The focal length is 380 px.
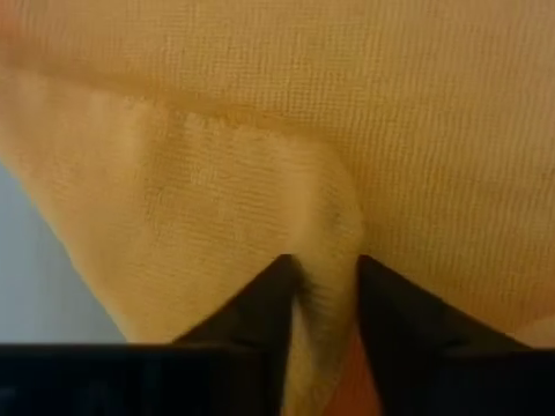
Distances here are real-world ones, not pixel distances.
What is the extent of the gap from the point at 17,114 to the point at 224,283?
0.302 feet

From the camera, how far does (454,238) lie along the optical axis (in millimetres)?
100

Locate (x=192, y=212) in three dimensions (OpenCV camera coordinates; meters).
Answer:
(-0.026, 0.001, 0.118)

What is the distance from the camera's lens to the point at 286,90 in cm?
11.0

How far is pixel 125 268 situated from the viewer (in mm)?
126

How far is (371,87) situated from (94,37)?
0.295 feet

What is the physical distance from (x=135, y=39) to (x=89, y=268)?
77 millimetres

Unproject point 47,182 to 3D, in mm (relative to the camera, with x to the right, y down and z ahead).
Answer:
(-78, -9, 130)

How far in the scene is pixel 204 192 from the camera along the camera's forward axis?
116mm

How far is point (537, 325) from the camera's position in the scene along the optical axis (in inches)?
3.77

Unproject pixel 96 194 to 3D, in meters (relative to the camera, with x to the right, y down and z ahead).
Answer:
(-0.059, -0.004, 0.126)

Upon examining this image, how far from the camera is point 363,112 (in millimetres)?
105

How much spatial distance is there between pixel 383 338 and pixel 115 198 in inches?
3.64

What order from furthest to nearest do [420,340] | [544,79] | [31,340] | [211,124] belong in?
[31,340] → [211,124] → [544,79] → [420,340]

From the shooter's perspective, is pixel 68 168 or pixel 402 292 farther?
pixel 68 168

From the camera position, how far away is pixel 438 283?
0.102 metres

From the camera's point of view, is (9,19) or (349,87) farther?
(9,19)

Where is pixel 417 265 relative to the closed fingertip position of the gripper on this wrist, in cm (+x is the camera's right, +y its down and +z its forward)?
(2.4, -0.4, -0.6)

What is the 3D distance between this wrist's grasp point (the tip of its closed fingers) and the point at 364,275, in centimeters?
1.9

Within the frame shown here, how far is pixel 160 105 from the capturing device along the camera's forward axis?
0.119 metres

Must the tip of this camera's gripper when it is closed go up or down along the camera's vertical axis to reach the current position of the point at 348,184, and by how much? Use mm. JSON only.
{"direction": "up", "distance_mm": 27}

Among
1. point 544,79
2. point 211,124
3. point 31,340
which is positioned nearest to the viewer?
point 544,79

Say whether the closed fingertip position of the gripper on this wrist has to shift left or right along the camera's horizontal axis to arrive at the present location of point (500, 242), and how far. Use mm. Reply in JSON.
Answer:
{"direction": "right", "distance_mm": 44}

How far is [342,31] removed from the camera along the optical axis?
4.20 inches

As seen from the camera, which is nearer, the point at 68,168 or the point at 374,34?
the point at 374,34

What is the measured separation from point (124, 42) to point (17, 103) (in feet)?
0.146

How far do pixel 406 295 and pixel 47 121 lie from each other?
0.126m
